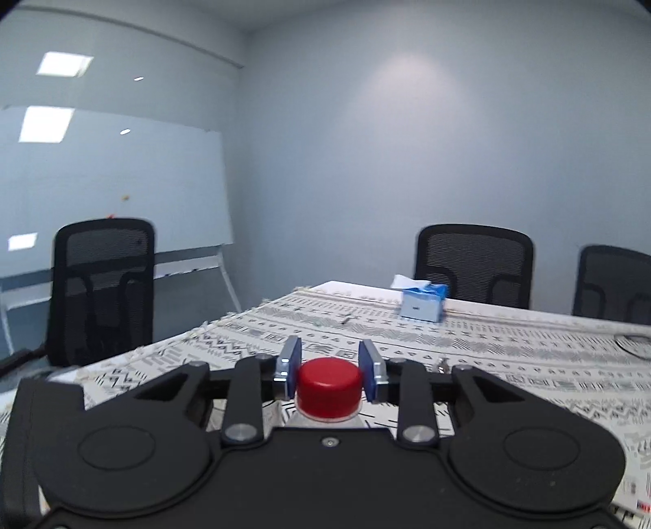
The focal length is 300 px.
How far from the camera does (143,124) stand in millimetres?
1507

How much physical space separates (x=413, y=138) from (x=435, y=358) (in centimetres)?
153.7

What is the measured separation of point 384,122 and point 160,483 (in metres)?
2.020

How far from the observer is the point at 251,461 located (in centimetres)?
4.8

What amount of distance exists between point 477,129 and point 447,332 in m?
1.417

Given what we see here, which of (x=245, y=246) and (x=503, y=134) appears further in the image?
(x=245, y=246)

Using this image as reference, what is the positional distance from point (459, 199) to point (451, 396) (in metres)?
1.743

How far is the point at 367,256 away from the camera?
188.9 centimetres

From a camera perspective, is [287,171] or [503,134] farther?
[287,171]

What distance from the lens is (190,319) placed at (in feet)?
6.603

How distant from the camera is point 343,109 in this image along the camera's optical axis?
1.857 meters

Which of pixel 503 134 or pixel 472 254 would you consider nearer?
pixel 472 254

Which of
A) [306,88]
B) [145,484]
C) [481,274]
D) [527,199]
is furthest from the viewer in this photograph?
[306,88]

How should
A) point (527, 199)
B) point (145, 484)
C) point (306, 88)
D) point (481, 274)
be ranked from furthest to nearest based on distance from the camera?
point (306, 88), point (527, 199), point (481, 274), point (145, 484)

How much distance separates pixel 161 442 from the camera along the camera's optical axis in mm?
47

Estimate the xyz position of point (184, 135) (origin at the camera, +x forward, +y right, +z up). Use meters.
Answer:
(1.802, -0.993, 0.966)

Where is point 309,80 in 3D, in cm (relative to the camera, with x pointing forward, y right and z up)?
(195.1, -12.0, 145.7)

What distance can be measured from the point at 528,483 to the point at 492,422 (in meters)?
0.021

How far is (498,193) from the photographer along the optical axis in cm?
147.8

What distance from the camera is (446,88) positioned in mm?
1527

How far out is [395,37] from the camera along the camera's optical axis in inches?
63.59

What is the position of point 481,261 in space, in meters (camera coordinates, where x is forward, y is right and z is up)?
(1.011, 0.575, 0.045)

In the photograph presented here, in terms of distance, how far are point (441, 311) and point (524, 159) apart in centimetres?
128.6
